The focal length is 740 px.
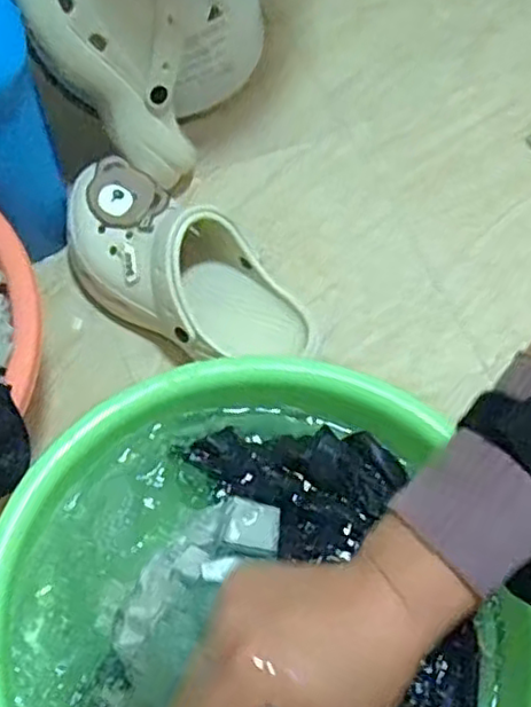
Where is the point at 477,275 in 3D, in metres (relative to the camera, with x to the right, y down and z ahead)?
(0.198, -0.069, 0.725)

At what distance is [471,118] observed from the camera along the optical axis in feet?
2.71

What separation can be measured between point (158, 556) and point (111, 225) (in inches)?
11.57

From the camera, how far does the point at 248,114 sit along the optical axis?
0.81 m

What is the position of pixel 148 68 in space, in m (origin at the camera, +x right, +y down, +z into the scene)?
(-0.097, -0.227, 0.633)

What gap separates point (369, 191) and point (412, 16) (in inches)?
9.23

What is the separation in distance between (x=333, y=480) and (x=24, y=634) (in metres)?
0.24

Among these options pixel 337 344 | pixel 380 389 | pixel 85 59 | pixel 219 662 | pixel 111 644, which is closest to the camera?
pixel 219 662

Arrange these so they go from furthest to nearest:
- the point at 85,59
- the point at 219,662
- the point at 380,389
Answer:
the point at 85,59 > the point at 380,389 > the point at 219,662

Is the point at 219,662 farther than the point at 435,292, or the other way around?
the point at 435,292

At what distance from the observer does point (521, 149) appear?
2.630ft

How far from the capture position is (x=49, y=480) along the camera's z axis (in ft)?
1.58

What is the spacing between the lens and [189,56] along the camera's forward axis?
74.5cm

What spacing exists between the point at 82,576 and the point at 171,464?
0.10 metres

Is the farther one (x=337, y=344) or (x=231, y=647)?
(x=337, y=344)

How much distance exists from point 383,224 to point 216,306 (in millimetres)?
208

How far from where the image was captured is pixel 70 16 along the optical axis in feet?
1.89

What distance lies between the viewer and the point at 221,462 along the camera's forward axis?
529mm

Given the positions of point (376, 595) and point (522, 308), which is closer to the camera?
point (376, 595)

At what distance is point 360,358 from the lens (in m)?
0.69

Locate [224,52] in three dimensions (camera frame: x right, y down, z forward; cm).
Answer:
(-4.2, -28.6, 76.3)

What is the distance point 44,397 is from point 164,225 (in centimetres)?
18.4

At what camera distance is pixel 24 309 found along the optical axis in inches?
21.49
